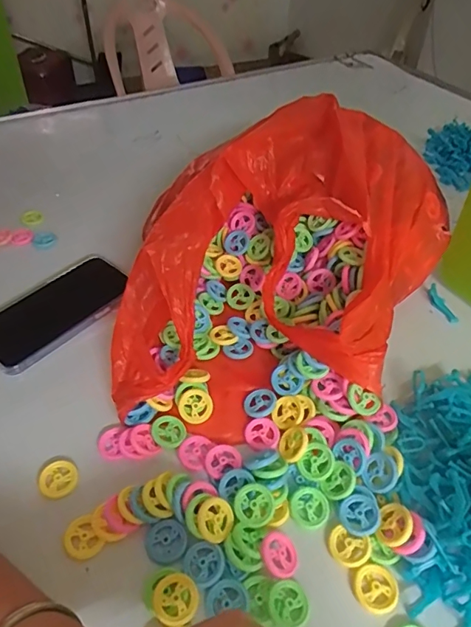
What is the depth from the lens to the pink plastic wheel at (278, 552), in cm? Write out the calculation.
Edge pixels: (278, 531), (278, 578)
Physical size parallel to the image plane ≈ 3.3 cm
Apparent size = 578 - 531 = 47 px
Focal length ≈ 470 px
Depth = focal length * physical size / apparent size = 470 * 3.3 / 47 = 33.0 cm
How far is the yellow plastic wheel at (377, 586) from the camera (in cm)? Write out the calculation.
Edge pixels: (375, 563), (375, 614)
Physical size parallel to the image plane ≈ 3.5 cm
Apparent size = 614 - 563 = 51 px
Depth = focal length * physical size / apparent size = 470 * 3.5 / 51 = 32.3 cm
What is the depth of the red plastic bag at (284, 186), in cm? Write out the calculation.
Edge pixels: (137, 255), (443, 255)
Physical size parallel to the image plane ≈ 29.9 cm
Apparent size = 443 - 137 = 306 px
Depth = focal length * physical size / apparent size = 470 * 29.9 / 306 = 45.9 cm
